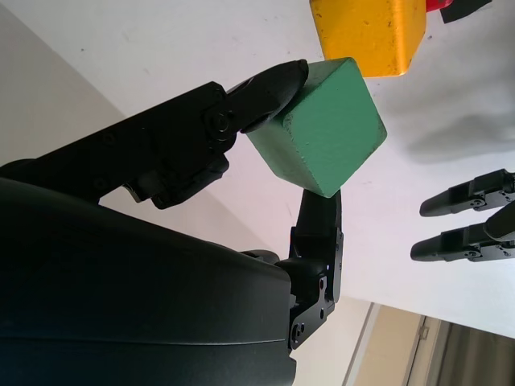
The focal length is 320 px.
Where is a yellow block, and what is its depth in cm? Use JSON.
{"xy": [370, 31], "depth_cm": 16.1}
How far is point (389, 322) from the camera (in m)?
1.79
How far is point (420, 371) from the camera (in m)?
1.80
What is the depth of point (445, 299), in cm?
56.3
